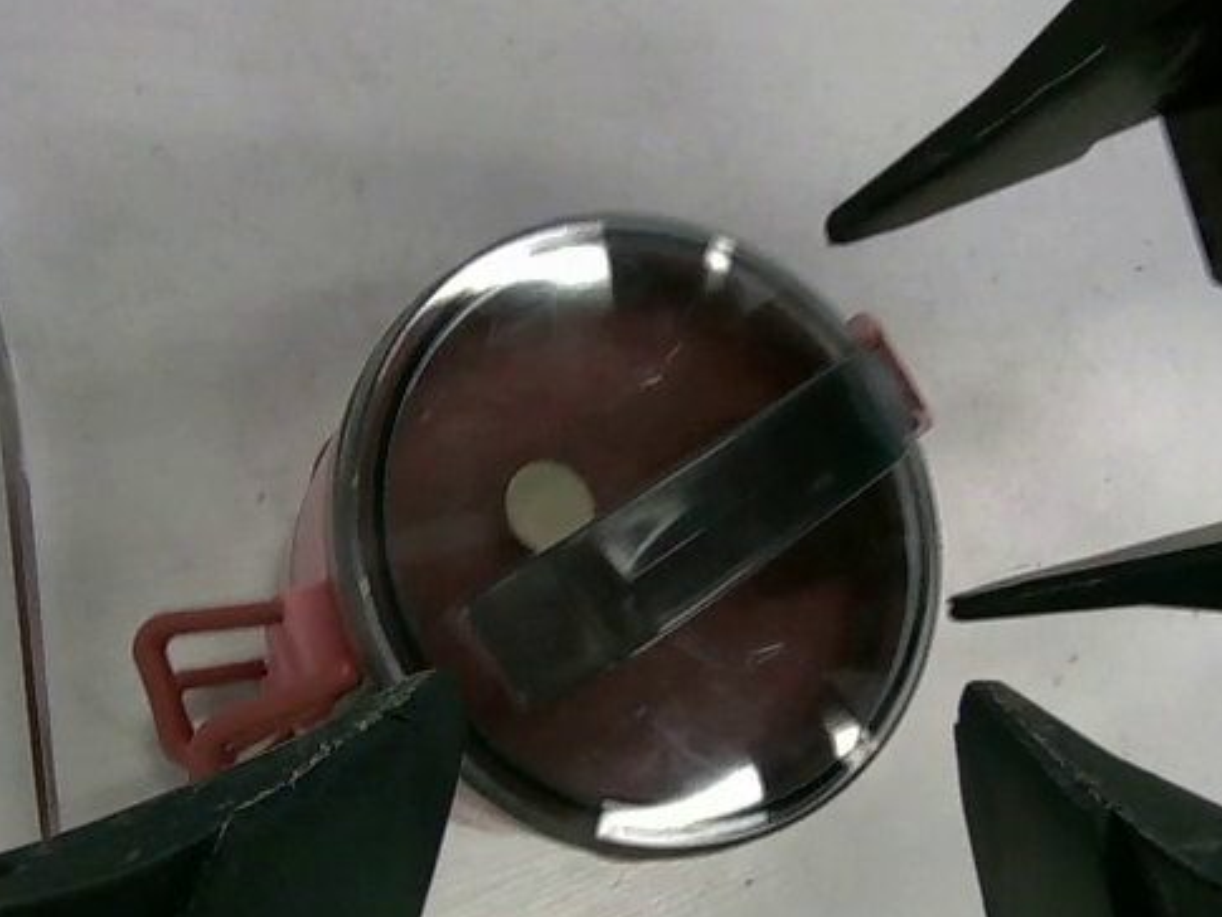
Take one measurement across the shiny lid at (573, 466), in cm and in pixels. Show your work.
True size ≈ 13.9 cm
Edges: (415, 307), (867, 760)
Size in the image = √((867 − 415)² + (760 − 307)²) = 640 px
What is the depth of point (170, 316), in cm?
31.0
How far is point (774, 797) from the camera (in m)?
0.218
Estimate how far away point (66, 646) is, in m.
0.283
